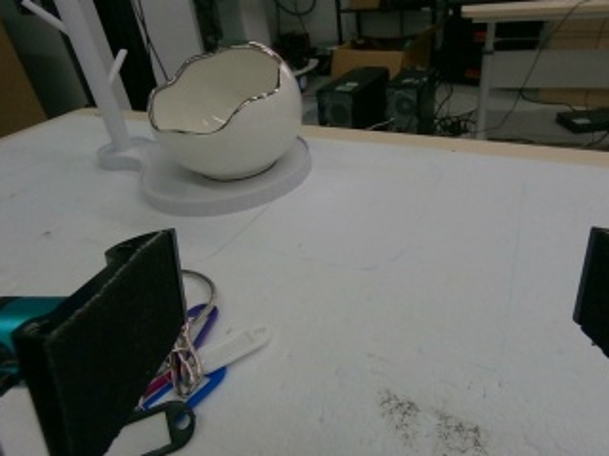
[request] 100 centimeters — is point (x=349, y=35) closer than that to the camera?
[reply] no
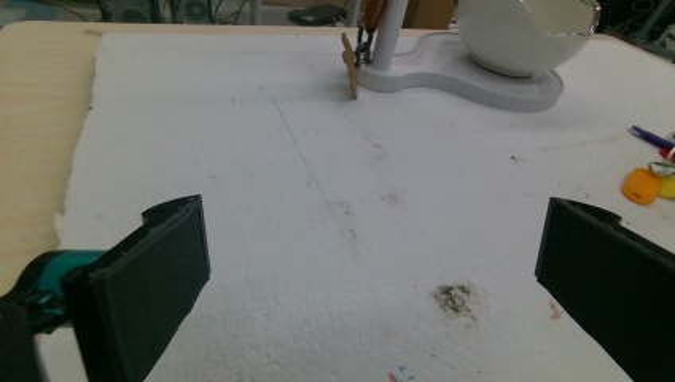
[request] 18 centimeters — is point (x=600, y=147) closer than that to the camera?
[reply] no
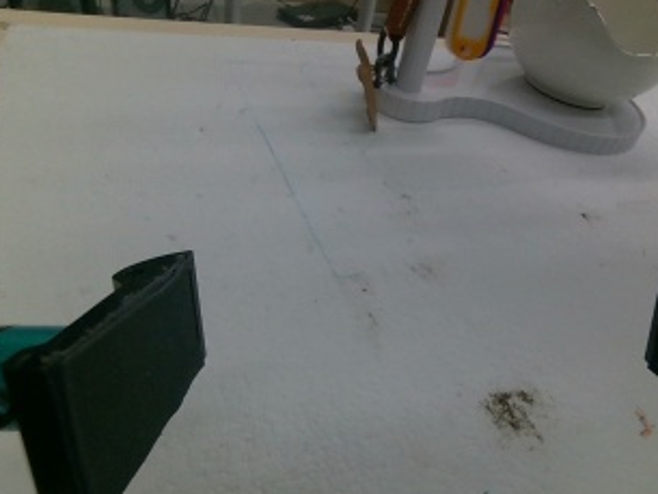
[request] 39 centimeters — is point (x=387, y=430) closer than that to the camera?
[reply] yes
